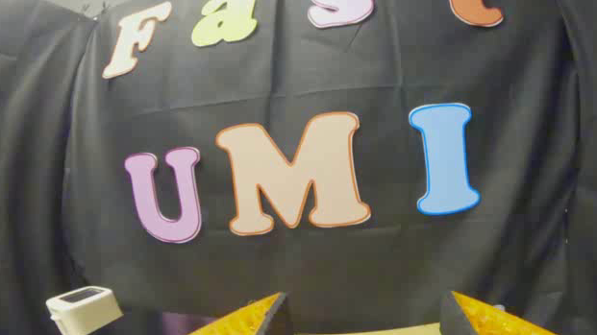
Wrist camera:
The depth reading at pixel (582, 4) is 52.8cm.
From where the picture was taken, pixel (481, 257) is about 69.4cm away.
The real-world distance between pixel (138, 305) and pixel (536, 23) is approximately 171.9cm.
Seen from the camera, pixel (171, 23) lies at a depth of 95.3cm.
